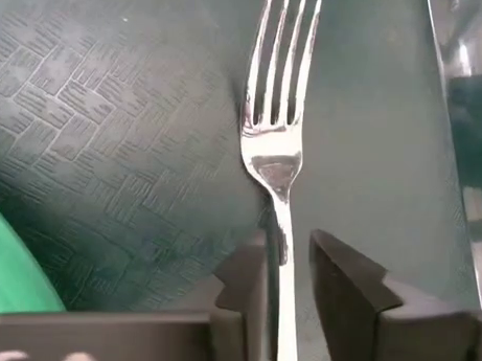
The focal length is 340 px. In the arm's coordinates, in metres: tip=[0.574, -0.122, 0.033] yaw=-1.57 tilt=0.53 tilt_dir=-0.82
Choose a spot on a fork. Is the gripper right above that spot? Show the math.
Fork: at (278, 130)
Spot straight below the gripper: (253, 233)
Error right in the picture: about 0.008 m
Error up in the picture: about 0.040 m
Picture right, in the arm's axes = (cos(yaw), sin(yaw)) = (cos(-1.57), sin(-1.57)) = (0.001, -1.000)
Picture up, in the arm's axes = (-sin(yaw), cos(yaw)) = (1.000, 0.001)
Move = error right * picture right + error up * picture up = 0.008 * (0.001, -1.000) + 0.040 * (1.000, 0.001) = (0.040, -0.008) m
Target = tip + move = (0.574, -0.122) + (0.040, -0.008) = (0.614, -0.130) m
Distance to move = sqrt(0.040^2 + (-0.008)^2) = 0.041 m
Lined up (within 0.02 m)? 0.041 >= 0.02, so no
